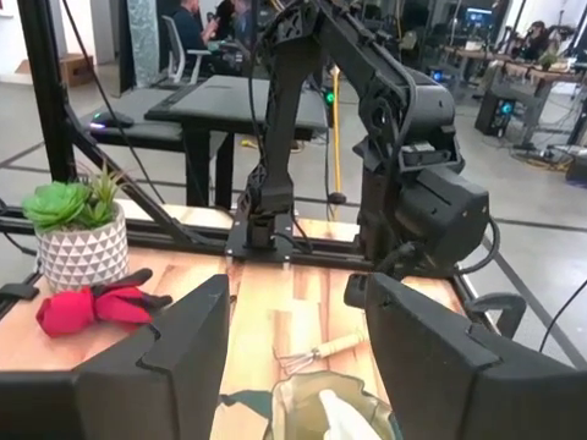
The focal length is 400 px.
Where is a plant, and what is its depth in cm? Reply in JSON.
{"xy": [66, 207], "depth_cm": 57.2}
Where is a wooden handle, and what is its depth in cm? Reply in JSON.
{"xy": [349, 341], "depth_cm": 57.4}
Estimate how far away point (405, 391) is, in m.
0.083
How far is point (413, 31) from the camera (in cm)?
569.9
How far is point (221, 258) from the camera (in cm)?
75.5
